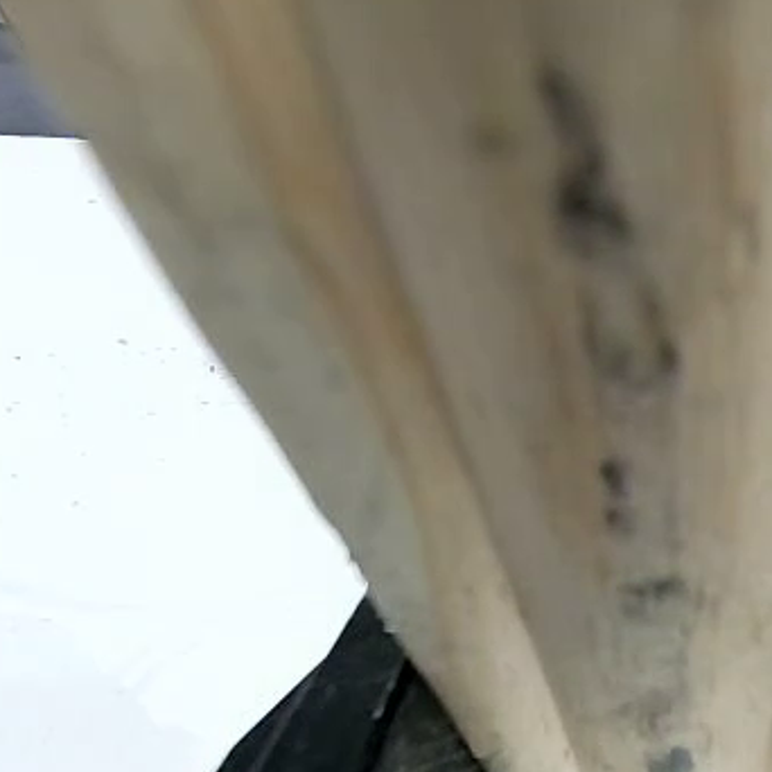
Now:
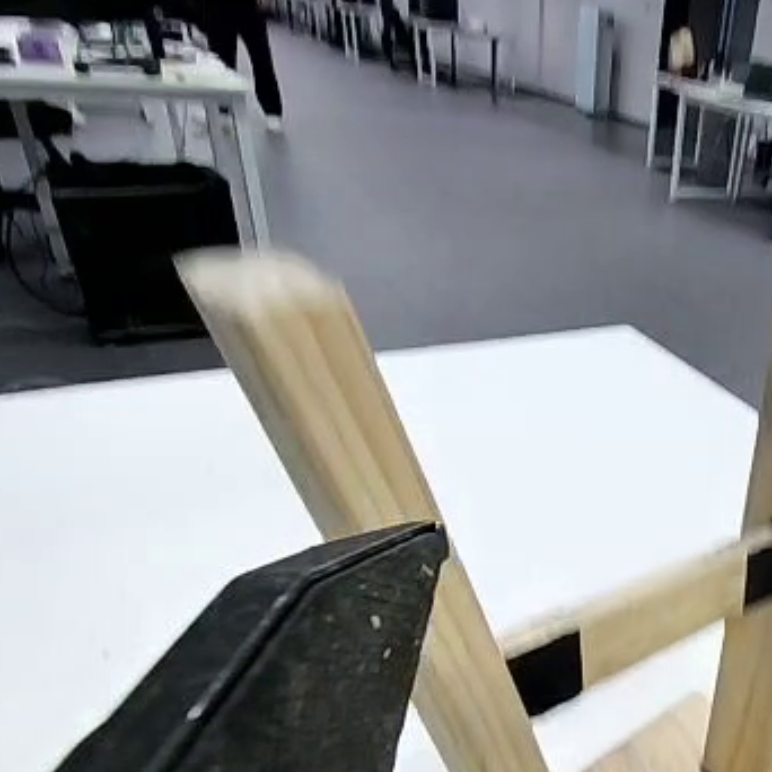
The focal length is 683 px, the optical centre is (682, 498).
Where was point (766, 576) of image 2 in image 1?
moved
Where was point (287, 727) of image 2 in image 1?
on the gripper
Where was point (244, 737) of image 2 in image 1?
on the gripper
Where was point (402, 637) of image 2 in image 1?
on the gripper
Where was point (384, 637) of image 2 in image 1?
on the gripper
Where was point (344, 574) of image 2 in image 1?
on the gripper
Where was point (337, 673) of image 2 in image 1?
on the gripper
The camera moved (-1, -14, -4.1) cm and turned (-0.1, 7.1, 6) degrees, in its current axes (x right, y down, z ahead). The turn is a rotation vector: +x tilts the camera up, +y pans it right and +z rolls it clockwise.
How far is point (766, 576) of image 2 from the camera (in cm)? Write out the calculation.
Same point in image 1: it moved, so can't triangulate
Estimated depth ~ 23.1 cm
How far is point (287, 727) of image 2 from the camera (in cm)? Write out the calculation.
Same point in image 1: it moves with the camera, so can't triangulate
Estimated depth ~ 6.5 cm
